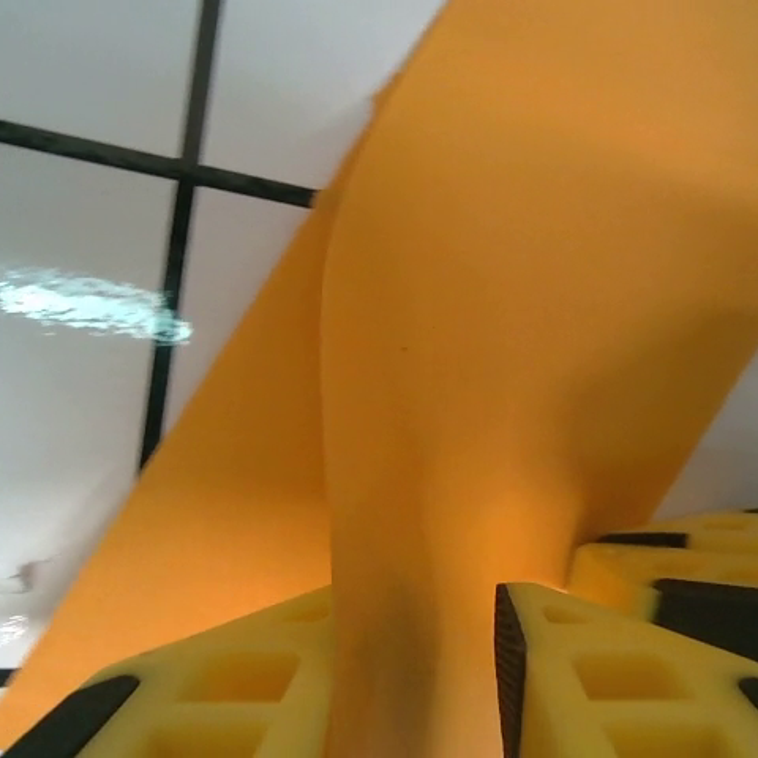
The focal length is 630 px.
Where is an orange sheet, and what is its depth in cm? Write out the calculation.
Position in the image: (585, 204)
Edge pixels: (267, 285), (638, 522)
Apparent span = sqrt((638 - 267)^2 + (522 - 285)^2) = 440 px
Actual span ≈ 10.0 cm
Distance = focal length * actual span / apparent span = 630 * 10.0 / 440 = 14.3 cm
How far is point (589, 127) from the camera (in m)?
0.132
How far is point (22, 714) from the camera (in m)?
0.119
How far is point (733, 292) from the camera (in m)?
0.147
